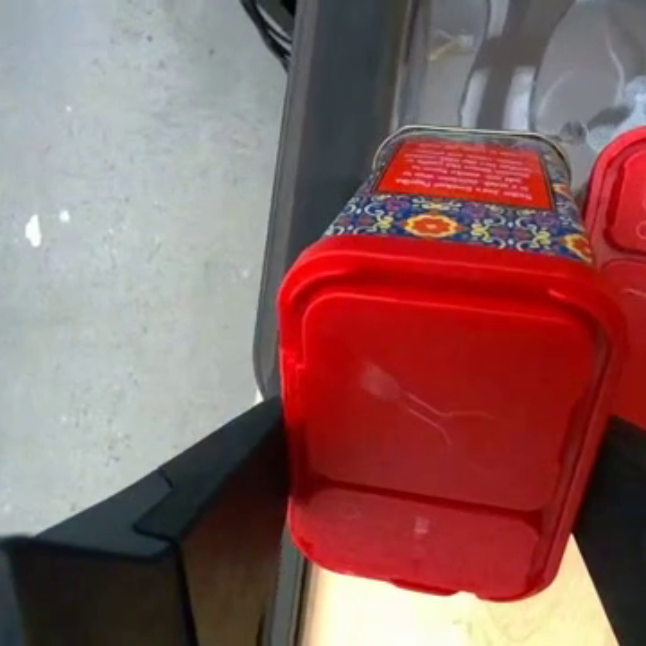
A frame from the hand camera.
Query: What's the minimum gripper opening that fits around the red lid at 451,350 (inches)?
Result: approximately 1.8 inches
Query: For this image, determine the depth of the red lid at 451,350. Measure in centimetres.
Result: approximately 7.9 centimetres
